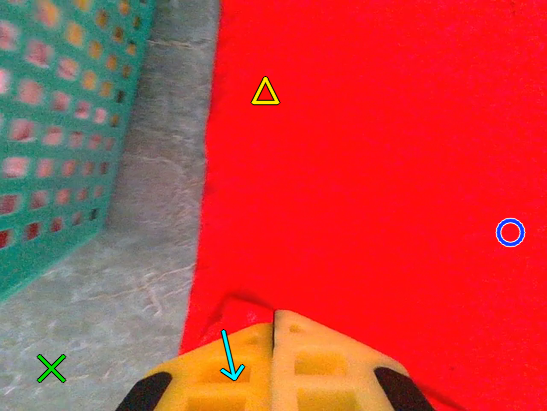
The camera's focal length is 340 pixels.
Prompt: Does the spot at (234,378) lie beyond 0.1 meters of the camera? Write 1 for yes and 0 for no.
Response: 0

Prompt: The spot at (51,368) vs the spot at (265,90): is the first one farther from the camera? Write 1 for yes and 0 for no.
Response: 1

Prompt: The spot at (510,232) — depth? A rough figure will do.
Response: The depth is 0.14 meters.

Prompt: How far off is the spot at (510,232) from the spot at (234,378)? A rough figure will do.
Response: Around 0.13 meters.

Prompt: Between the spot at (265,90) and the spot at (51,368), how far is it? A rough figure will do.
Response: The distance is about 0.19 meters.

